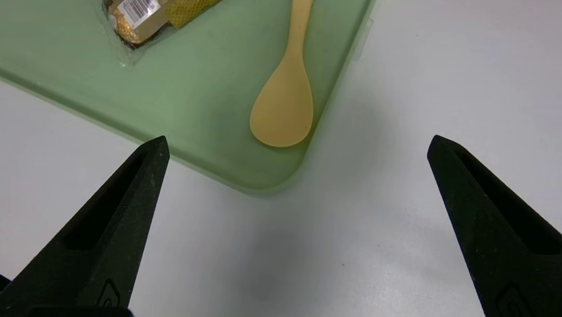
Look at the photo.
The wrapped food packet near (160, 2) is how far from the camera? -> Around 8.8 inches.
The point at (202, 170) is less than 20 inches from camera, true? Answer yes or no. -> Yes.
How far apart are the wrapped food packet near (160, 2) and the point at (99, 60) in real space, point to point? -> Around 2.9 inches.
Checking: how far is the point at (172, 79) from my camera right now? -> Around 9.8 inches.
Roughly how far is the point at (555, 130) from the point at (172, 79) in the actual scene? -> Around 10.0 inches.
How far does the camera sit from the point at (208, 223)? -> Around 9.3 inches.
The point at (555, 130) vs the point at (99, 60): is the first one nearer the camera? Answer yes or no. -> Yes.
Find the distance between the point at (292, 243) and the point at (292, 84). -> Around 4.2 inches.
